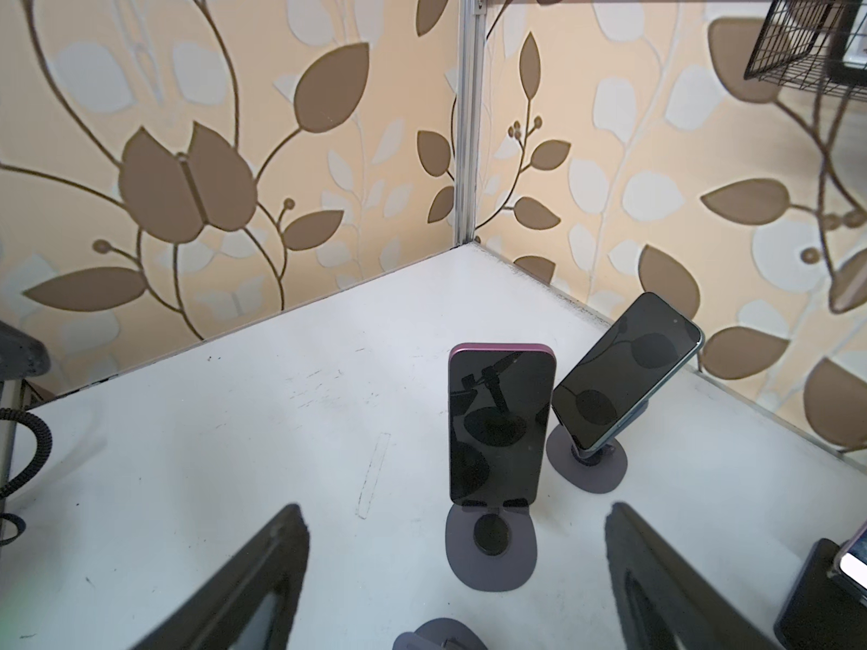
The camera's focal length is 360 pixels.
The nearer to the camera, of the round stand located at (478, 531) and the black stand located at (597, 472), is the round stand.
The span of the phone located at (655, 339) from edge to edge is 0.069 meters.
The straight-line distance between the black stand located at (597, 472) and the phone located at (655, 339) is 0.151 meters.
